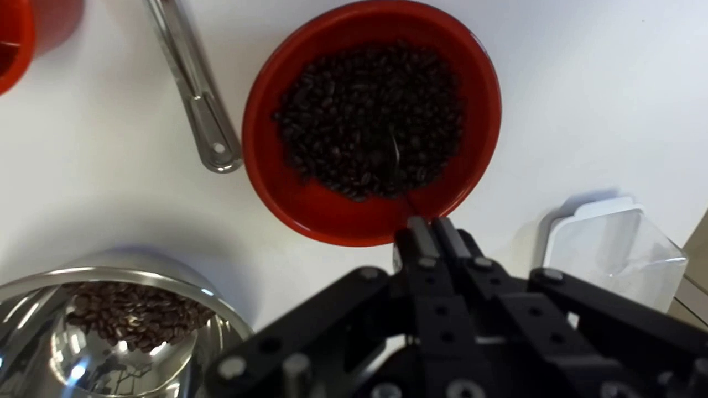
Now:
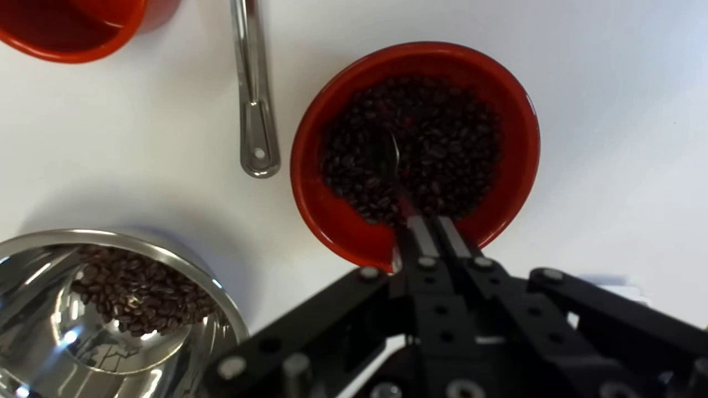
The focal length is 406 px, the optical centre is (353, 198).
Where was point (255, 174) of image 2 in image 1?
[220, 170]
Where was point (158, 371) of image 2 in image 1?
[175, 385]
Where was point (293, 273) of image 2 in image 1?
[286, 259]
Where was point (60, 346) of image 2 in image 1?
[68, 385]
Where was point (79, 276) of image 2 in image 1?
[71, 310]
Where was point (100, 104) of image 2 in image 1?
[35, 134]
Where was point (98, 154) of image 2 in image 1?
[50, 186]
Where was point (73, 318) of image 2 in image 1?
[76, 352]
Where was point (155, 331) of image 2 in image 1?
[164, 343]
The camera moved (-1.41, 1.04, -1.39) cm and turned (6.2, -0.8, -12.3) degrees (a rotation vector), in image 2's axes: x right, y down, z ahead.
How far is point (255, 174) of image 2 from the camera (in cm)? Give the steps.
In image 1: (220, 170)
Lens distortion: small
Corrected for the turn = (220, 170) rotated by (-6.2, 0.8, 12.3) degrees = (231, 187)
Parallax in x = 231 - 255 = -24 px
Pixels from centre = 231 - 353 = -122 px
Depth = (focal length * move right - pixels from centre * move ahead) / parallax = (406 * (-1.41) - (-122) * (-1.39)) / (-24) = (-572.46 - 169.58) / (-24) = -742.04 / (-24) = 30.9 cm
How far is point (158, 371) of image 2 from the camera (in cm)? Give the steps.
In image 1: (175, 385)
Lens distortion: small
Corrected for the turn = (175, 385) rotated by (-6.2, 0.8, 12.3) degrees = (130, 395)
Parallax in x = 130 - 158 = -28 px
Pixels from centre = 130 - 353 = -223 px
Depth = (focal length * move right - pixels from centre * move ahead) / parallax = (406 * (-1.41) - (-223) * (-1.39)) / (-28) = (-572.46 - 309.97) / (-28) = -882.43 / (-28) = 31.5 cm
